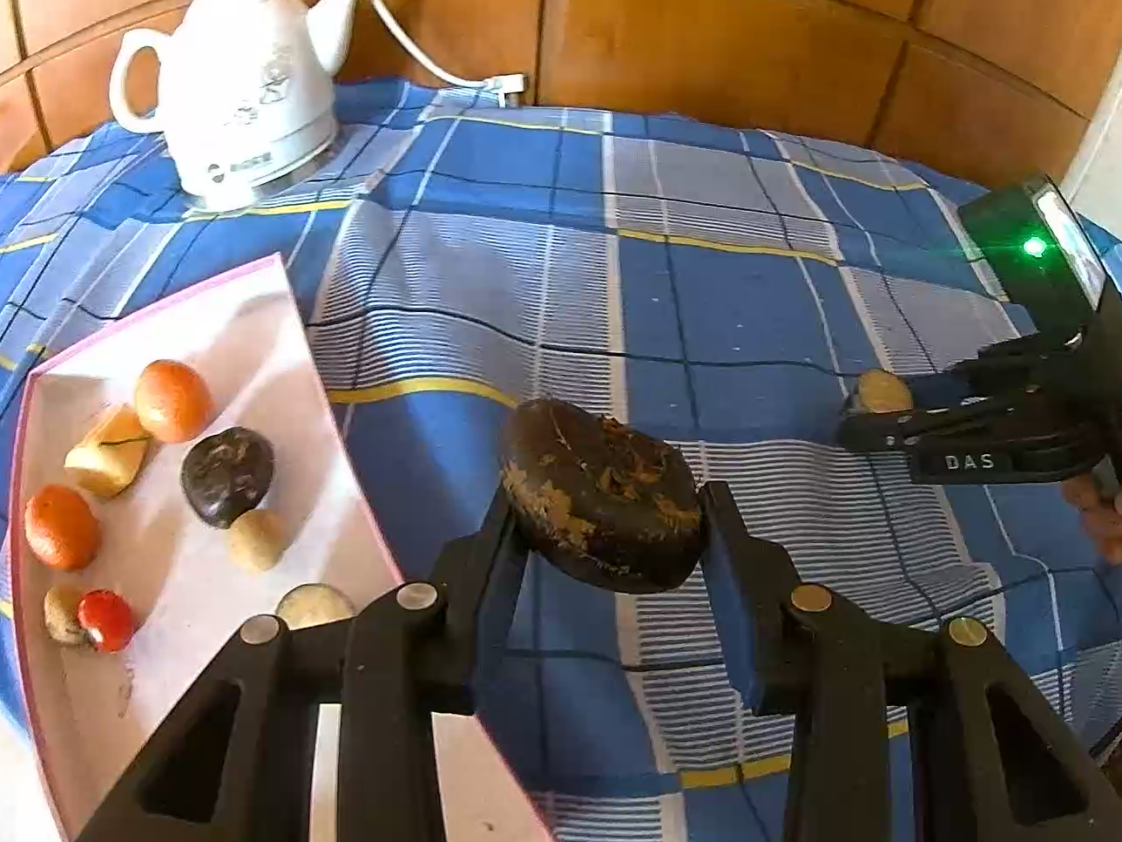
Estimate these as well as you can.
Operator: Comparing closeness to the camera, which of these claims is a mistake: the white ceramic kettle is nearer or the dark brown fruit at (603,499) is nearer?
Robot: the white ceramic kettle is nearer
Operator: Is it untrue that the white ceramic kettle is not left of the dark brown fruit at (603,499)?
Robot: yes
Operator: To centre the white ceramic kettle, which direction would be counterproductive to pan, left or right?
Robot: right
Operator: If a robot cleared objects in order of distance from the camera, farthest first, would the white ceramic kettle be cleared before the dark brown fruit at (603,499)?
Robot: yes
